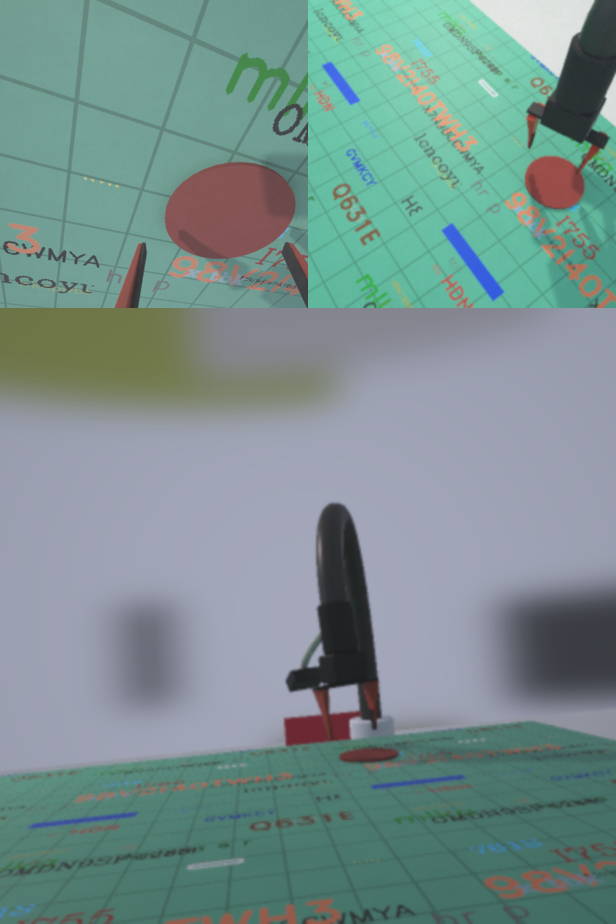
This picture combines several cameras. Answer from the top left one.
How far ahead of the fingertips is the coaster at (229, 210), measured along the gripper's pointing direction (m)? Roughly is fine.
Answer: 0.03 metres
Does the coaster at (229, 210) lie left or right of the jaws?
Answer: right
